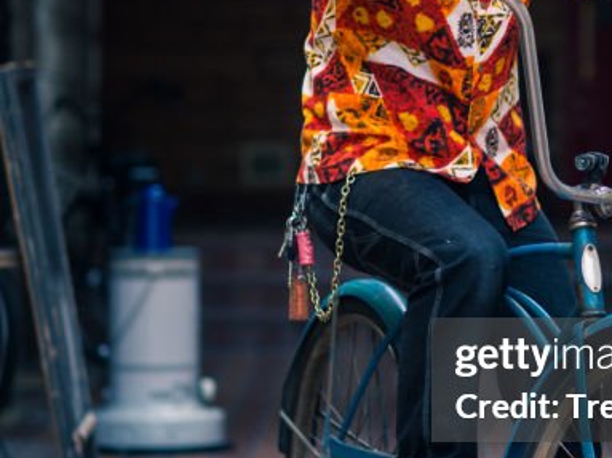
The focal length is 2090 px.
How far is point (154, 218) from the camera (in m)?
7.648
